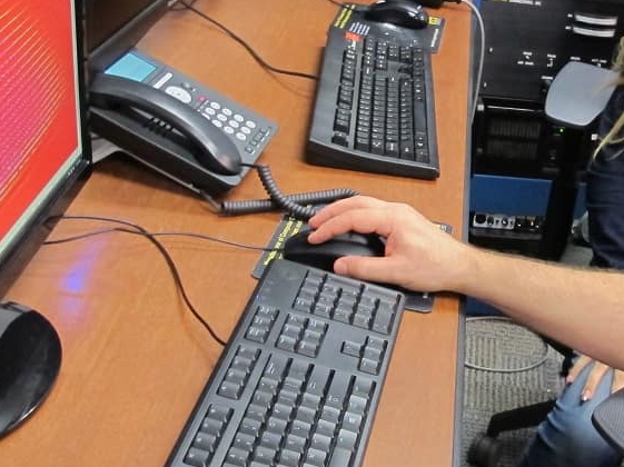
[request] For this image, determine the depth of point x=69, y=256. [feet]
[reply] Approximately 5.0ft
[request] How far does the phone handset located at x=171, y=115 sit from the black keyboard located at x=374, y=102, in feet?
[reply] Approximately 1.2ft
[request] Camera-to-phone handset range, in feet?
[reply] Approximately 5.5ft
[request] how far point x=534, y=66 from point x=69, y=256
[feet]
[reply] Approximately 5.1ft
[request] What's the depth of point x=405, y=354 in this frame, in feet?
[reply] Approximately 4.8ft
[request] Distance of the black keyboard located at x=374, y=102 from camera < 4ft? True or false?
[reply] False
